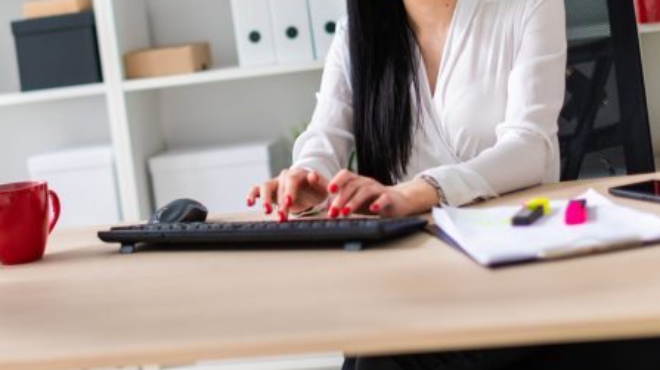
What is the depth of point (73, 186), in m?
2.953
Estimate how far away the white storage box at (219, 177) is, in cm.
291.4
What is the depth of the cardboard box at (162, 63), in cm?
290.6
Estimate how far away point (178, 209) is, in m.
1.658
